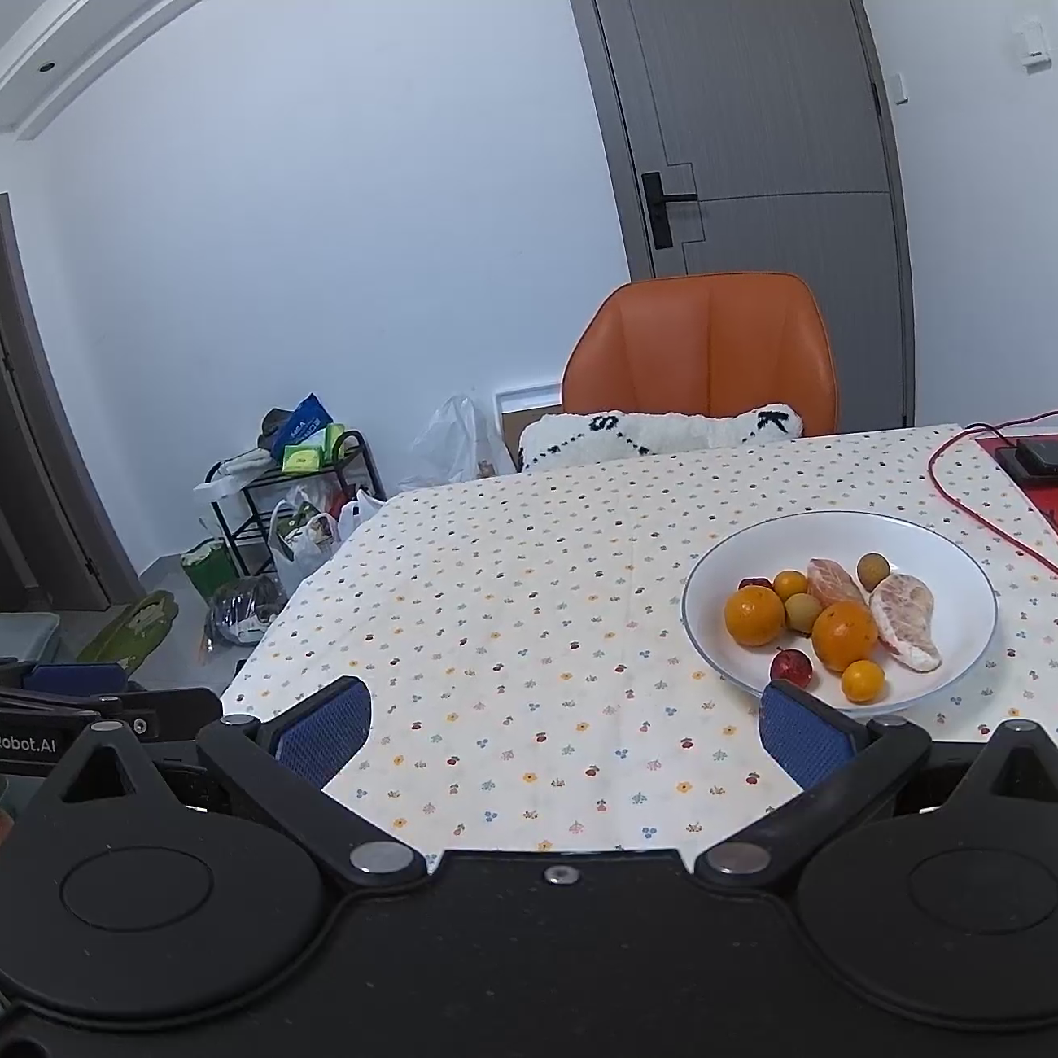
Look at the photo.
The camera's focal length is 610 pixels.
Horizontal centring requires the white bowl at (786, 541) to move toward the left.
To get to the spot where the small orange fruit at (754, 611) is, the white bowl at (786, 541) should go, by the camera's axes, 5 cm to the left, 4 cm down and 7 cm back.
